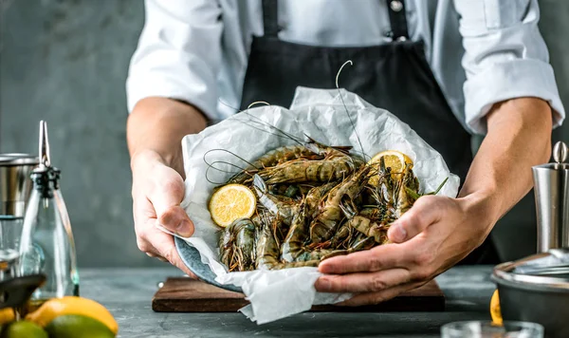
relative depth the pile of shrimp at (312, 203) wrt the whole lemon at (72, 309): 0.3 metres.
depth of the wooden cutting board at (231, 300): 1.5 metres.
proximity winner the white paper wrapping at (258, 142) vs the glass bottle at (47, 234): The glass bottle.
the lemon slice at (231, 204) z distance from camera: 1.5 metres.
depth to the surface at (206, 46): 1.9 metres.
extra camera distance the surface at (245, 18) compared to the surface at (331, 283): 0.6 metres.
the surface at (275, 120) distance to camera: 1.6 metres.
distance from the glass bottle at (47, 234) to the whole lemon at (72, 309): 0.1 metres.
